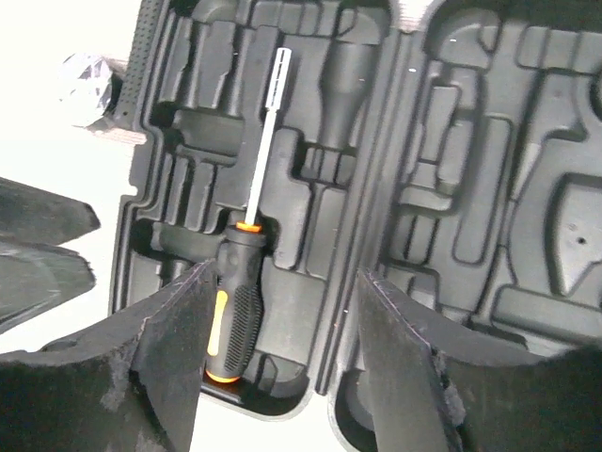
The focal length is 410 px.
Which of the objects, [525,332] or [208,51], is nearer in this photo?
[525,332]

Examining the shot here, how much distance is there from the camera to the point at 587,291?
0.20 m

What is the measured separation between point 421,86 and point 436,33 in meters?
0.03

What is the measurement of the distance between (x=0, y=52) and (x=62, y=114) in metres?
0.10

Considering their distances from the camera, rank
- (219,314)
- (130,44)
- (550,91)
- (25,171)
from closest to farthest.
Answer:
(550,91) → (219,314) → (130,44) → (25,171)

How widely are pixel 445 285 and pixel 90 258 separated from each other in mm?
251

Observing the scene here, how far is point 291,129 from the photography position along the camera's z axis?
9.09 inches

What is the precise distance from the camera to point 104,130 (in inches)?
11.68

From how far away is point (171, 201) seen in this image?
254mm

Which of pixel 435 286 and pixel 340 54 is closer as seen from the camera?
pixel 435 286

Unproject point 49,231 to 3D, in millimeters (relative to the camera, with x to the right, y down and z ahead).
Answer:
(-111, 2, 177)

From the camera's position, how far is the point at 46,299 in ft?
0.45

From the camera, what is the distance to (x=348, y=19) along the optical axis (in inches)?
9.41

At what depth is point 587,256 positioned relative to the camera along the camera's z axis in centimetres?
19.6

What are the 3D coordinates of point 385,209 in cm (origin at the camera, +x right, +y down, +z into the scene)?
(4.3, -0.8, 21.1)

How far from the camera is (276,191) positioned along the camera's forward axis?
234 mm

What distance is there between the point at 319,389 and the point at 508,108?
0.18 meters
